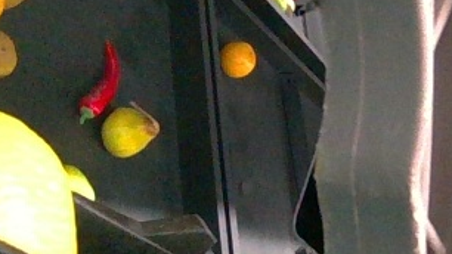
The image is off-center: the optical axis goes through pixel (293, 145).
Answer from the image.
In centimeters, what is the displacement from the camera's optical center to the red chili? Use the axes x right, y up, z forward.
-26.0, 6.7, 80.6
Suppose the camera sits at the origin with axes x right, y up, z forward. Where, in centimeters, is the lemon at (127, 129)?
-22.5, 1.9, 80.3
